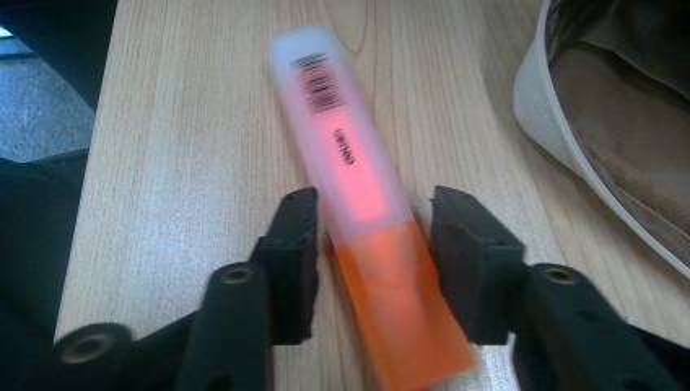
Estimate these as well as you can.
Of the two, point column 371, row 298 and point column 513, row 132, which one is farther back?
point column 513, row 132
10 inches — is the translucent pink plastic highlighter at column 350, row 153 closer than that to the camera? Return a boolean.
true
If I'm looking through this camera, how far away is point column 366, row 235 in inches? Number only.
3.9
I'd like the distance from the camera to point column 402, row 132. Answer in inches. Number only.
4.9
